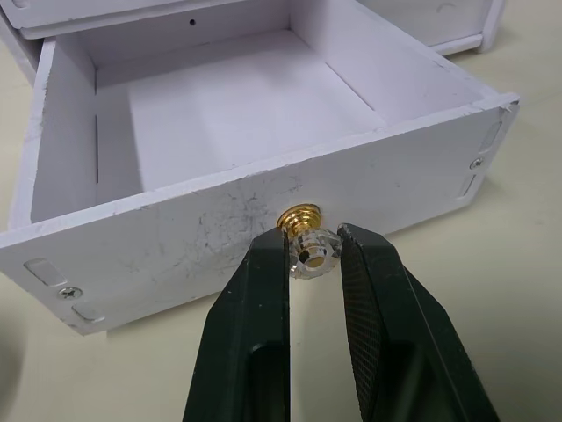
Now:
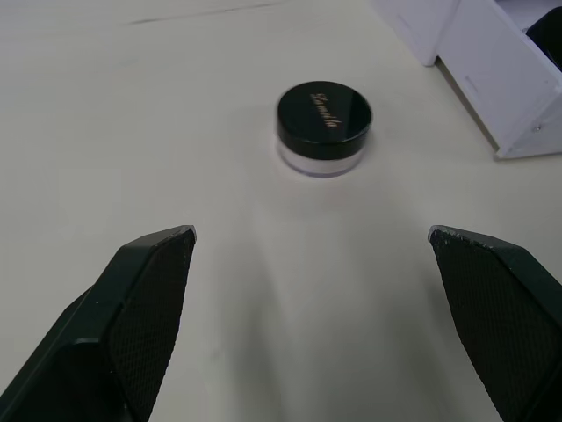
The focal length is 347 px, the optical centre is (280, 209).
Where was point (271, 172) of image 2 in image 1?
out of view
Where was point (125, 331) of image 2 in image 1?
on the gripper
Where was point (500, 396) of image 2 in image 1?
on the gripper
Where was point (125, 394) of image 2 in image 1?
on the gripper
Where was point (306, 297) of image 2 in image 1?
out of view
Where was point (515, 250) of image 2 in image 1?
on the gripper
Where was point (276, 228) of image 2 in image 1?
out of view
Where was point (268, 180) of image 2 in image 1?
out of view
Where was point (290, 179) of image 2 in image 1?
out of view
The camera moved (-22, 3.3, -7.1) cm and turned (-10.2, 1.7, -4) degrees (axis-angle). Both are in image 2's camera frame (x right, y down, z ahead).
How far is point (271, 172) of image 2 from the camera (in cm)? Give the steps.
Match in image 1: out of view, so can't triangulate
Estimated depth ≈ 19.6 cm
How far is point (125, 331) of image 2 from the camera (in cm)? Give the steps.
Match in image 1: it moves with the camera, so can't triangulate
Estimated depth ≈ 5.9 cm
